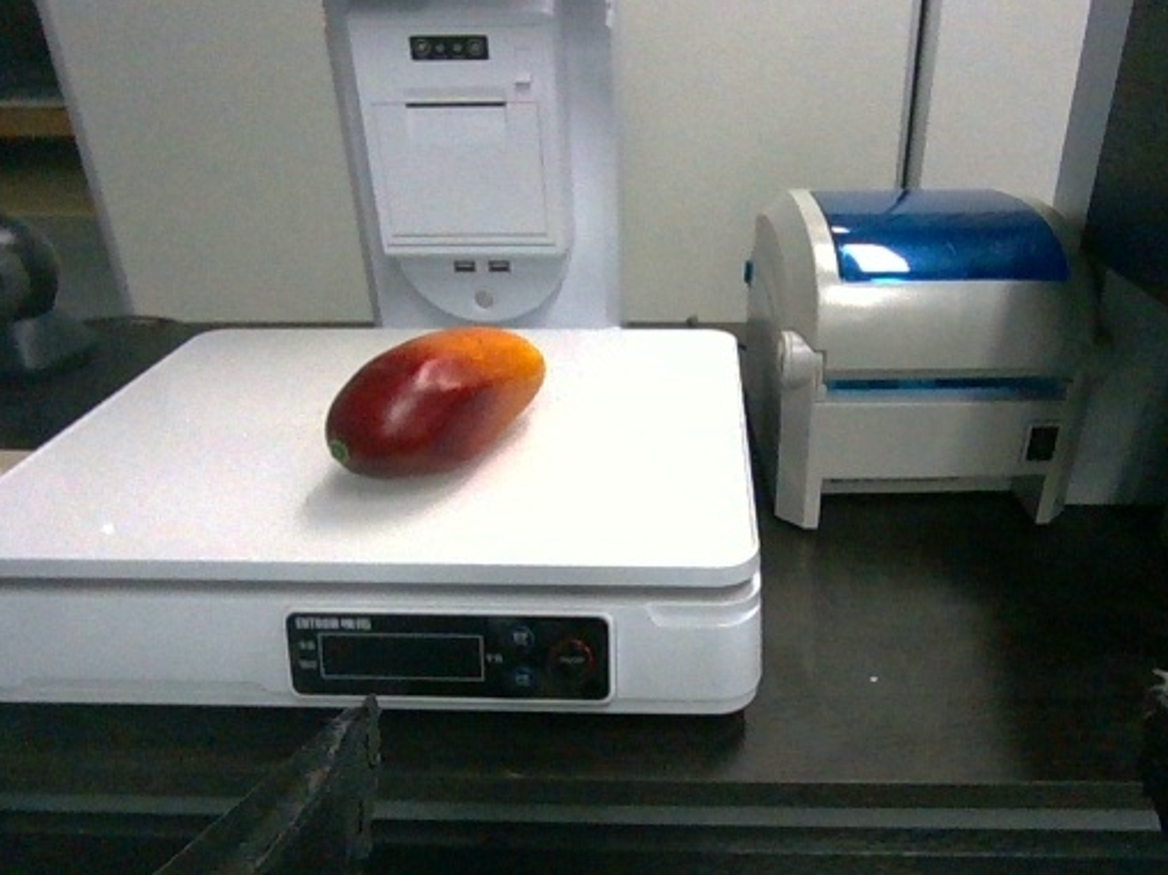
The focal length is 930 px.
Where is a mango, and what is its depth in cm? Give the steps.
Pixel: (431, 399)
Edges: (405, 341), (466, 462)
Apparent span = √((466 − 405)² + (462 − 341)²) = 136 px
Real span ≈ 6.1 cm
Depth = focal length × real span / apparent span = 930 × 6.1 / 136 = 41.7 cm
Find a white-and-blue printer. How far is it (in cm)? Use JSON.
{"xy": [918, 318], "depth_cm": 49.5}
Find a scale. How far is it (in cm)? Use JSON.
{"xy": [422, 606], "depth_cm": 37.2}
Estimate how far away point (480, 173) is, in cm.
59.9
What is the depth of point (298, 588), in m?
0.375
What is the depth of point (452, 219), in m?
0.613
